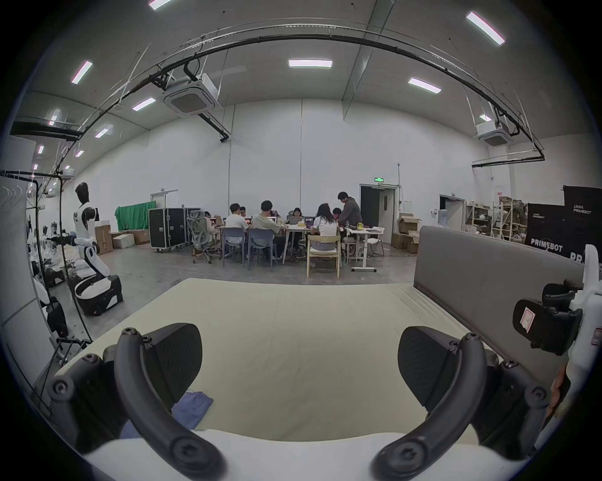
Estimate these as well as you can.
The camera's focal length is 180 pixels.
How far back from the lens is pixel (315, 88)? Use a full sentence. Along the camera's viewing axis, pixel (315, 88) is 465 cm out.
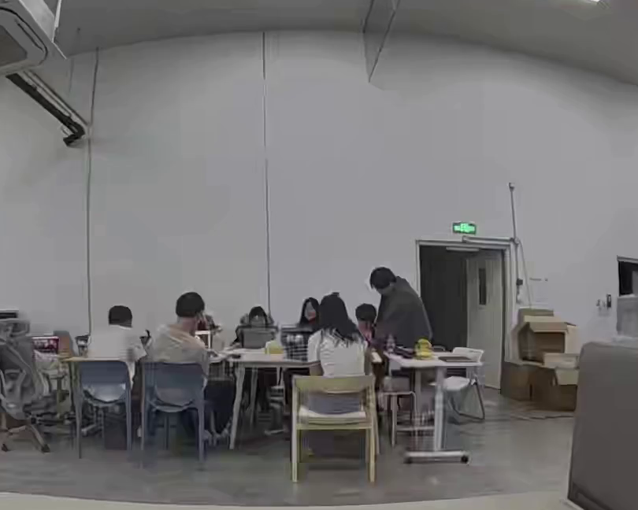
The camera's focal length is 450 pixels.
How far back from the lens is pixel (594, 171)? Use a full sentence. Along the camera's viewing axis, pixel (594, 171) is 690 cm out.
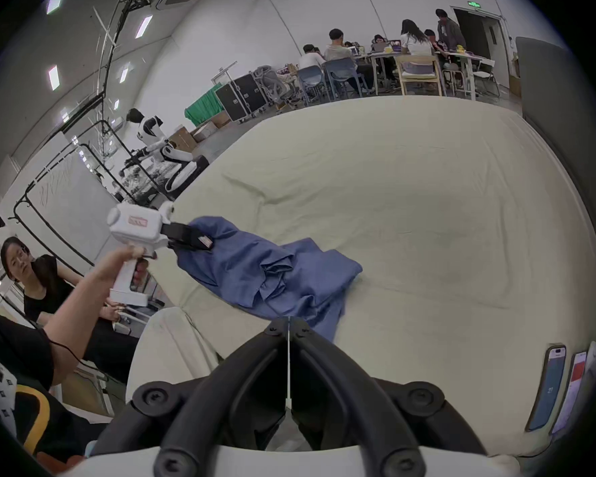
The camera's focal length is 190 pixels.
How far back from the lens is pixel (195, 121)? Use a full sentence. Along the camera's viewing axis, pixel (195, 121) is 672 cm out.
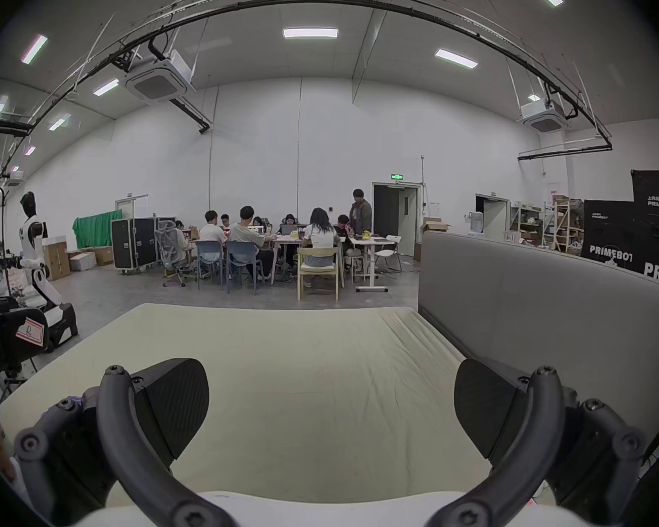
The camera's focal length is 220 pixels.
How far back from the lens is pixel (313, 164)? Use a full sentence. Along the camera's viewing axis, pixel (313, 164) is 570 cm out.
